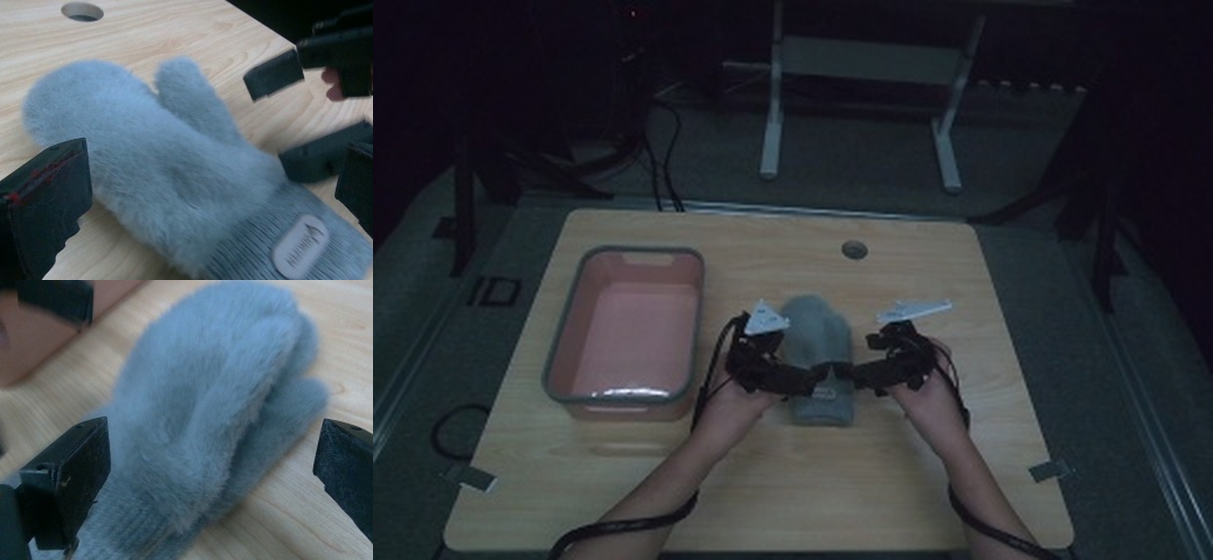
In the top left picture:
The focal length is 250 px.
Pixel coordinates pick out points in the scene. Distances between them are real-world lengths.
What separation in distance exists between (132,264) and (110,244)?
0.019 meters

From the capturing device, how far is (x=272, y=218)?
0.421 feet

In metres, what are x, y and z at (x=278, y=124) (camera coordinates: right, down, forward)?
(0.100, -0.017, 0.272)

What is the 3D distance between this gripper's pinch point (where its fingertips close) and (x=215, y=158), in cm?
3.0

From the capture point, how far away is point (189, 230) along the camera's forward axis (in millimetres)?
130

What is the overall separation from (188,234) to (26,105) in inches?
4.92

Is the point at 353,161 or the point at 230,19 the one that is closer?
the point at 353,161

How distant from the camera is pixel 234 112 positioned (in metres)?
0.267

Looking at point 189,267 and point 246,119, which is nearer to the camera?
point 189,267

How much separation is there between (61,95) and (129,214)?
84 mm

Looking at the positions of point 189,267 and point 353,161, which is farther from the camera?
point 189,267

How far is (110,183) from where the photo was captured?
0.450 feet

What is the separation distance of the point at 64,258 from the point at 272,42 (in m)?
0.384

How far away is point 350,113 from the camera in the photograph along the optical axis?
316mm

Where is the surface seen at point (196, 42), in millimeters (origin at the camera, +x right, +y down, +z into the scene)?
(13, -130, 338)

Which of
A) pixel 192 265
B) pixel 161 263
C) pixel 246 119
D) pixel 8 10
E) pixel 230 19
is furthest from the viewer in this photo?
pixel 230 19

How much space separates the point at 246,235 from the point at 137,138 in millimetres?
78

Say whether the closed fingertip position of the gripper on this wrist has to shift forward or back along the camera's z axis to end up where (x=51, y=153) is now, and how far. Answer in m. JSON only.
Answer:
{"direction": "back", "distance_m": 0.041}

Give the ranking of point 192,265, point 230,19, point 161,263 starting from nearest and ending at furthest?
point 192,265 → point 161,263 → point 230,19

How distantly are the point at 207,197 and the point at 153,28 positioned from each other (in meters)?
0.275

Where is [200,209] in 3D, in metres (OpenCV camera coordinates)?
(0.008, 0.037, 0.134)

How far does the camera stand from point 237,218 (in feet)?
0.427

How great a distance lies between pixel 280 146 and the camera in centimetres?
25.1

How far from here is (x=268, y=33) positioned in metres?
0.407

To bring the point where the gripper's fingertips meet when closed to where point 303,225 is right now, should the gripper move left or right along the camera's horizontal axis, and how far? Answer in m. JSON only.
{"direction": "right", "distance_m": 0.048}

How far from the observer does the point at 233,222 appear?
129 mm

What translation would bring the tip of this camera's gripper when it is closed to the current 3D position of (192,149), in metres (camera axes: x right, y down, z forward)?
(-0.008, -0.002, 0.030)
